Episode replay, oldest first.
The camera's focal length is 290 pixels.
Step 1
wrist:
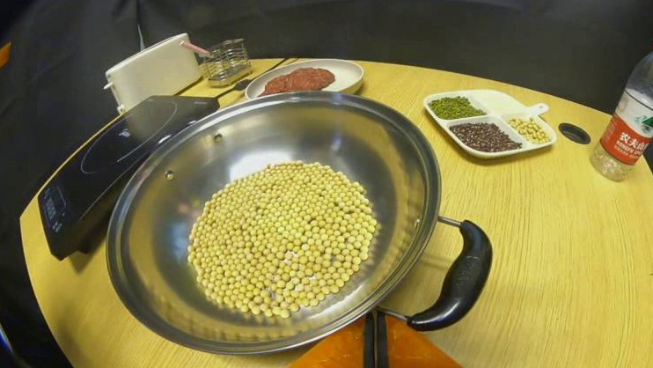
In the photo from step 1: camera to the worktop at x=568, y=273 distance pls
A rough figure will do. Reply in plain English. It's roughly 0.17 m from the lens.
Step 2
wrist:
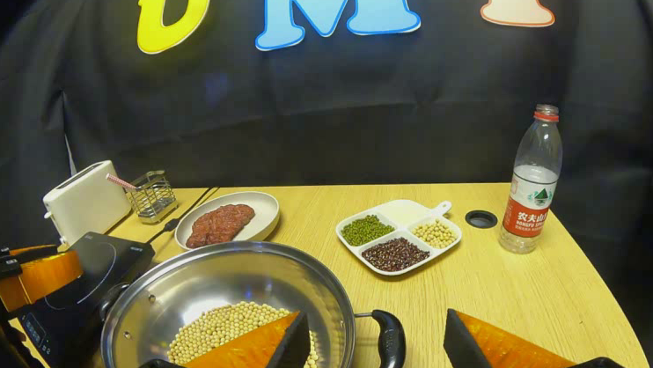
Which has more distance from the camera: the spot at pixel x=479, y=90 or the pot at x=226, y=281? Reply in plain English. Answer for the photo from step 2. The spot at pixel x=479, y=90 sits farther back.
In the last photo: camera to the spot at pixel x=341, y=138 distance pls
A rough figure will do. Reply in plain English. About 0.63 m.
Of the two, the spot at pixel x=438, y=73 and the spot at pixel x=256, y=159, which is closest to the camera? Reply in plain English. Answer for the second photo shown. The closer one is the spot at pixel x=438, y=73.
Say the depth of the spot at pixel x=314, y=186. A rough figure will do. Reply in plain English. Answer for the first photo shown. It's 0.27 m away.
